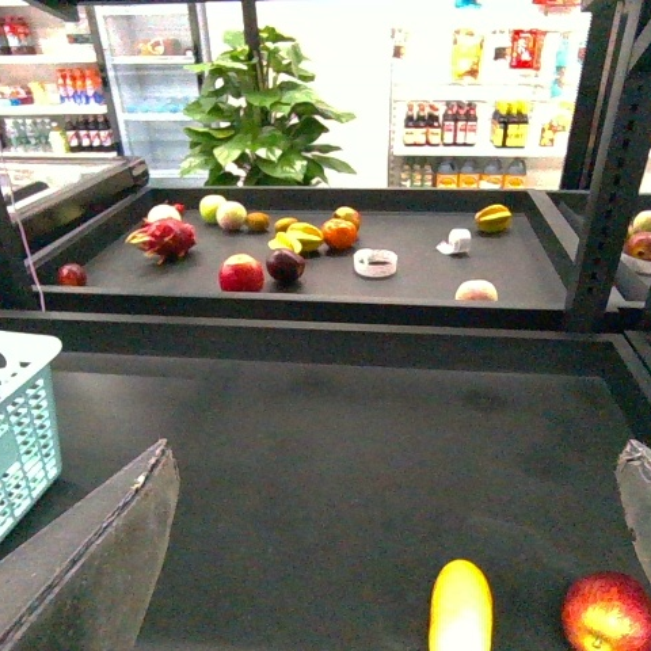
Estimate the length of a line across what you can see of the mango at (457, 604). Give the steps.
Actual span ~ 5.6 cm
Endpoints: (430, 604), (492, 604)
Apparent span = 492 - 430 = 62 px
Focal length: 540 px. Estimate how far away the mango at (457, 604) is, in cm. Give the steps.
Depth = focal length * actual span / apparent span = 540 * 5.6 / 62 = 48.8 cm
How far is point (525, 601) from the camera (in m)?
0.541
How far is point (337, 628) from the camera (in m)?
0.524
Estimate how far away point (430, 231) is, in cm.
143.8
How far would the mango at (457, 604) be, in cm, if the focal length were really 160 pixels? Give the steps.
Depth = focal length * actual span / apparent span = 160 * 5.6 / 62 = 14.5 cm
